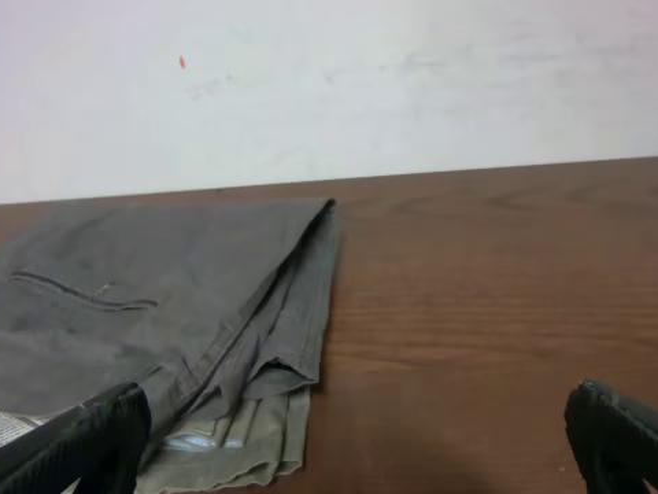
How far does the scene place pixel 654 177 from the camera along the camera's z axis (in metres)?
0.522

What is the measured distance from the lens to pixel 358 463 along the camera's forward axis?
0.841ft

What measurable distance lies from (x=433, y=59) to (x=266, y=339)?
0.389 meters

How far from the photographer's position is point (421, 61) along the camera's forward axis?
1.695 feet

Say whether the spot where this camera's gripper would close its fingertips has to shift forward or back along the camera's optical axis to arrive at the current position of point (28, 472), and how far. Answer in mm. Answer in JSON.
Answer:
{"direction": "back", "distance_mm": 30}

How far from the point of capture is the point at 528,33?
19.52 inches

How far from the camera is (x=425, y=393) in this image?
293 millimetres

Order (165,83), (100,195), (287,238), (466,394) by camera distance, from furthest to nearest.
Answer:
(100,195), (165,83), (287,238), (466,394)

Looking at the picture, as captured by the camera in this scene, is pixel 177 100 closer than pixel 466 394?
No

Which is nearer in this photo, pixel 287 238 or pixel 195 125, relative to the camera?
pixel 287 238

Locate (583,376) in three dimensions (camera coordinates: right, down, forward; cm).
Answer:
(17.2, 8.8, 28.7)

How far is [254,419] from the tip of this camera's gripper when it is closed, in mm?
198

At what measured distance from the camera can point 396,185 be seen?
1.874 feet

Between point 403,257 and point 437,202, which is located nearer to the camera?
point 403,257

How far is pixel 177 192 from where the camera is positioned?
619 mm

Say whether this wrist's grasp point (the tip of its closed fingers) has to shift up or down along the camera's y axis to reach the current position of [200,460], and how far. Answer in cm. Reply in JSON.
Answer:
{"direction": "down", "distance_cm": 8.7}

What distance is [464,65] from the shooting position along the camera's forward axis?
517 mm

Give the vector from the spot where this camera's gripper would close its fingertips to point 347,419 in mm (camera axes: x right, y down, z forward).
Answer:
(6, 76, 188)

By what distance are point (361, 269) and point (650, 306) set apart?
0.243m

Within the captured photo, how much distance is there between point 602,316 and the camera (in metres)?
0.333

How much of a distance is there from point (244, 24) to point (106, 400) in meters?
0.504

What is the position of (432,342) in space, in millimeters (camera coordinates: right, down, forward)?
(78, 72, 332)

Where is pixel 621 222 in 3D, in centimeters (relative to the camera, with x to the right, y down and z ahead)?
(30.6, -2.5, 44.3)

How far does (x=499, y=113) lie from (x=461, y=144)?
0.060 metres

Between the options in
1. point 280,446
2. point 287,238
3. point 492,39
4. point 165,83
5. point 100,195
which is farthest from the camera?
point 100,195

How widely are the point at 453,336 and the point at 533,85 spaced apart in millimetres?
364

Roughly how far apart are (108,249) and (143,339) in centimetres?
13.8
